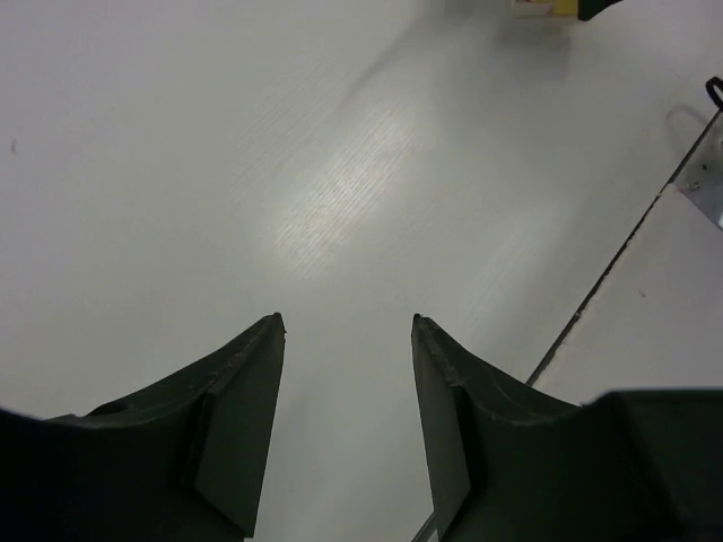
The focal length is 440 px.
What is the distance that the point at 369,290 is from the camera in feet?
1.30

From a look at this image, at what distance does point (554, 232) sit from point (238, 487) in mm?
414

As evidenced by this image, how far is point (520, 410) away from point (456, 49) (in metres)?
0.45

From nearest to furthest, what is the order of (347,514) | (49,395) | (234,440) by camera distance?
(234,440)
(49,395)
(347,514)

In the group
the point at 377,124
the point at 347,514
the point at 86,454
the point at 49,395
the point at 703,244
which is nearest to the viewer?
the point at 86,454

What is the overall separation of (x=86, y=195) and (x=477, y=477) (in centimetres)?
38.9

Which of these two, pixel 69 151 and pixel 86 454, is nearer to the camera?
pixel 86 454

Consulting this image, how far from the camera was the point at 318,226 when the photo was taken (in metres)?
0.39

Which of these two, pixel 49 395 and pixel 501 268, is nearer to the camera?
pixel 49 395

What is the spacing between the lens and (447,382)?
87 mm

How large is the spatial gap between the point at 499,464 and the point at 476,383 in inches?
1.34

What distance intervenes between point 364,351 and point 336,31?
298 millimetres

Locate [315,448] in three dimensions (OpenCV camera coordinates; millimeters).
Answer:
(-42, 150, 373)

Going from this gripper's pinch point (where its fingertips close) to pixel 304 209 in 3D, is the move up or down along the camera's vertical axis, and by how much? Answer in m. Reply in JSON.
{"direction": "up", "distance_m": 0.073}

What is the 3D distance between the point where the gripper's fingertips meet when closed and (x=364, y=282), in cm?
24.6

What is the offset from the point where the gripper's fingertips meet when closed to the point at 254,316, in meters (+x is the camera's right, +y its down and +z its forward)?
(-0.087, 0.020, 0.224)

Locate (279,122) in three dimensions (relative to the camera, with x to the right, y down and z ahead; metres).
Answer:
(-0.077, -0.133, 0.393)

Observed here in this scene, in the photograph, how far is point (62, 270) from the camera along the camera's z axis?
34.6 cm

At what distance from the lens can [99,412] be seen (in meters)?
0.07

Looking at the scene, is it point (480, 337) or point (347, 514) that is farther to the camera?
point (480, 337)

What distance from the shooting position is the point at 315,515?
14.48 inches

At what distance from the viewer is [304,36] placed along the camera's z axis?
0.41 m

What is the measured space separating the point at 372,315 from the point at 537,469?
344 millimetres

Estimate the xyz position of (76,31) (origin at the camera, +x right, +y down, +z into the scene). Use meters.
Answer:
(-0.241, -0.200, 0.365)

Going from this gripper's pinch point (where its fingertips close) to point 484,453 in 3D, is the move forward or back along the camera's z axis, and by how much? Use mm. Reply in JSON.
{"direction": "back", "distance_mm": 89}

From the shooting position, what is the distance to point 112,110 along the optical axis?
0.36 meters

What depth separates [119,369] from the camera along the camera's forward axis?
348 millimetres
